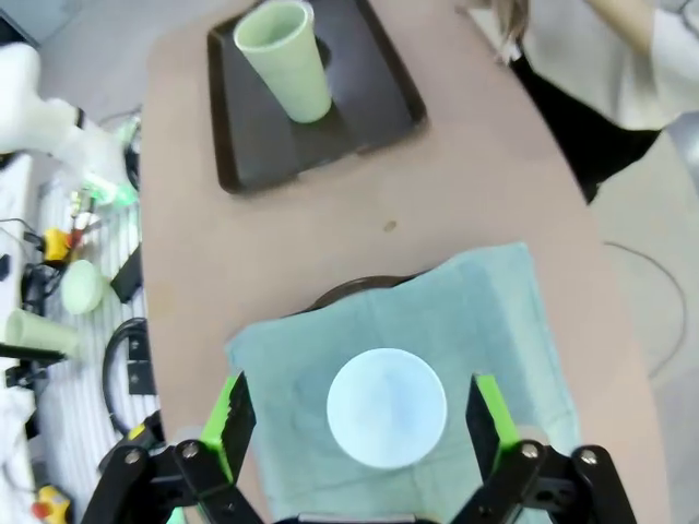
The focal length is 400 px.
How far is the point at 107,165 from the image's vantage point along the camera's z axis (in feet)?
2.267

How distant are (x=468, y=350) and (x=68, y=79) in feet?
10.586

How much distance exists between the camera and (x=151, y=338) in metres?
0.490

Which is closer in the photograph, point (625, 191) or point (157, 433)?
point (157, 433)

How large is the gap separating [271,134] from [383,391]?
0.374m

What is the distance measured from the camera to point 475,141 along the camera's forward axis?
46.4 cm

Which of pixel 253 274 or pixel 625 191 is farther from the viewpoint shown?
pixel 625 191

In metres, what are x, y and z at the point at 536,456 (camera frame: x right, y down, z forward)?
(0.046, 0.047, 0.086)

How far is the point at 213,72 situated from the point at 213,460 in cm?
64.2

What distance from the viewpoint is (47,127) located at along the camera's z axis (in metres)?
0.527

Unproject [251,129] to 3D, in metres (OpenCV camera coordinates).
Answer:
(-0.149, -0.205, 0.535)

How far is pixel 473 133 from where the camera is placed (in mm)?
467

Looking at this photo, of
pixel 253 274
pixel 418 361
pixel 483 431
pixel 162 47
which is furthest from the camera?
pixel 162 47

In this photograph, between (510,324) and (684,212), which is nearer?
(510,324)

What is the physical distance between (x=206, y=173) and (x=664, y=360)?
4.771ft

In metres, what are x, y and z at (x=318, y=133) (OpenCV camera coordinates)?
(-0.049, -0.184, 0.509)

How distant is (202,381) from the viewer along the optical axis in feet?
1.509

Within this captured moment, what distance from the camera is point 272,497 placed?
1.276ft

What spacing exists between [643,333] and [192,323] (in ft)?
4.416

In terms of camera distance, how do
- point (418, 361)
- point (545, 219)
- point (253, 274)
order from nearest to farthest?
point (418, 361)
point (545, 219)
point (253, 274)

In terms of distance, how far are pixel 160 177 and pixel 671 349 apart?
154.8 centimetres

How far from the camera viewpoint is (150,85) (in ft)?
2.045

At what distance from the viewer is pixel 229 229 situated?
0.503 metres
